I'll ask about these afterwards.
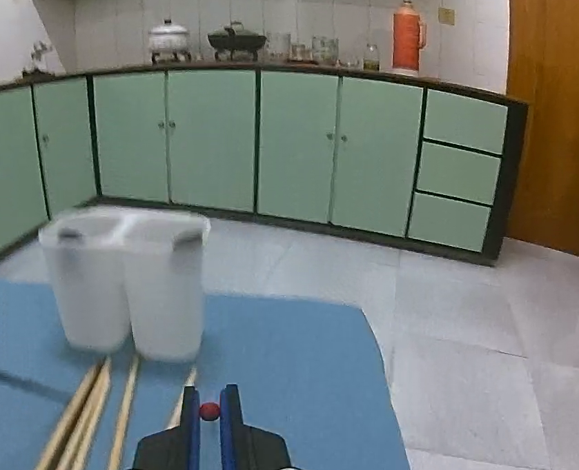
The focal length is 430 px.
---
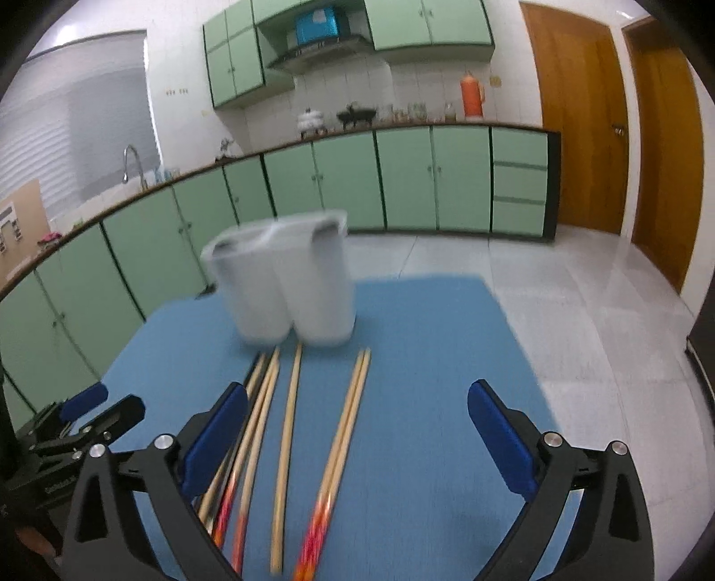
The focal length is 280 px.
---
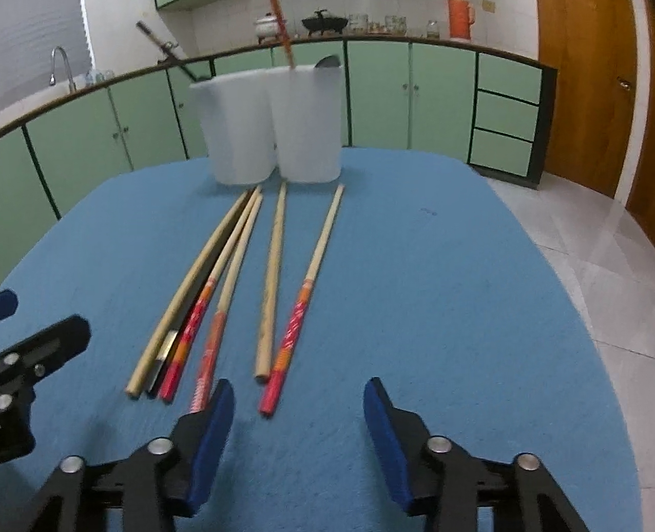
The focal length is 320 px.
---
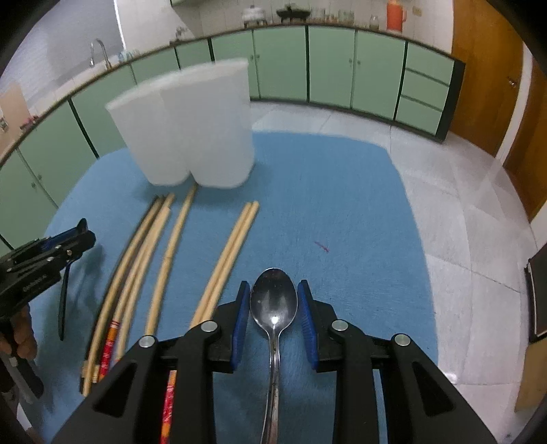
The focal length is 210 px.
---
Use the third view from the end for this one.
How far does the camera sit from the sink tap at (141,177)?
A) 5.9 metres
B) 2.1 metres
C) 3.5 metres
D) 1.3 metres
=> D
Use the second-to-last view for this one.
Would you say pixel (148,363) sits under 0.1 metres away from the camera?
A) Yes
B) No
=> B
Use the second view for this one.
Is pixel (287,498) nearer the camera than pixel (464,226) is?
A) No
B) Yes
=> B
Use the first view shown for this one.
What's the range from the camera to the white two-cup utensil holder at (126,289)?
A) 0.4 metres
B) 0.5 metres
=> A
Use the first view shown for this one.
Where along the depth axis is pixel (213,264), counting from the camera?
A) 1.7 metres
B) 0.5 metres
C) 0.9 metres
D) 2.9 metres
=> A
